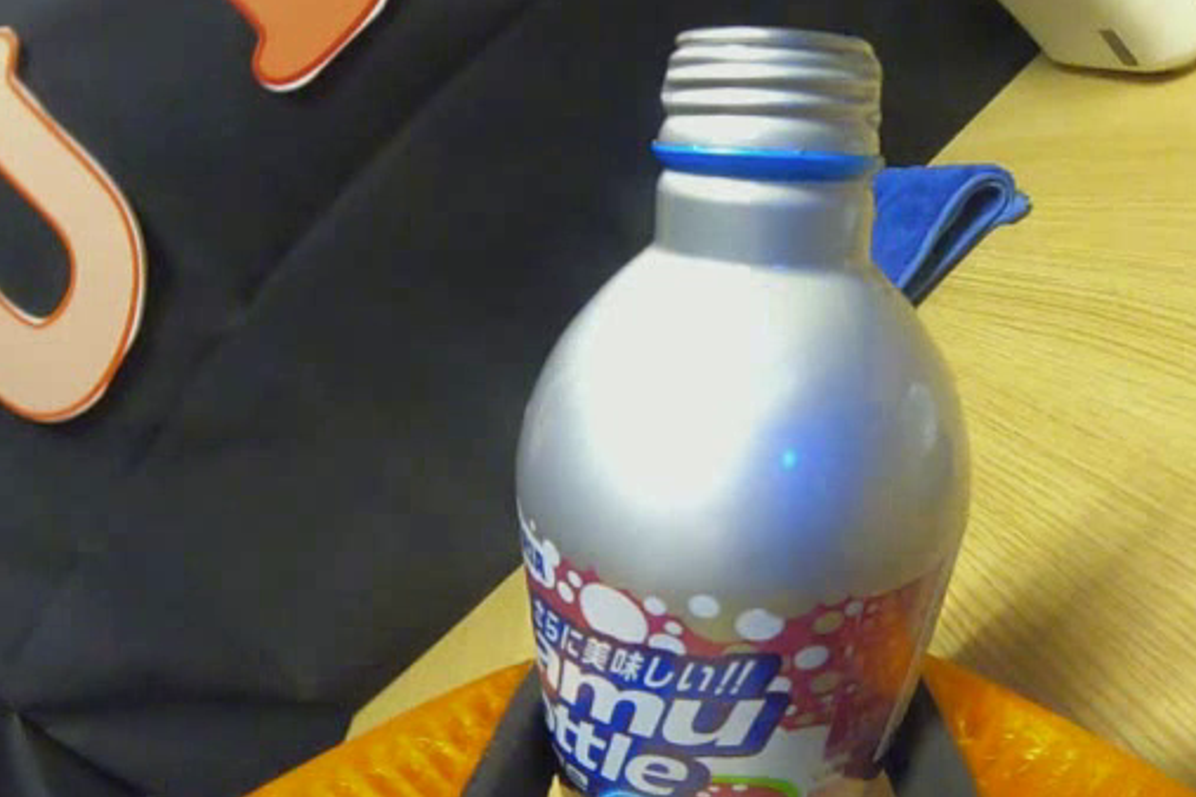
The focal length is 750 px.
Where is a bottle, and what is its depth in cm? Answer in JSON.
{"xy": [739, 465], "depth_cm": 8.0}
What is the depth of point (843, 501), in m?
0.081
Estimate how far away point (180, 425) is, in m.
0.454
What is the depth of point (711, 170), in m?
0.083
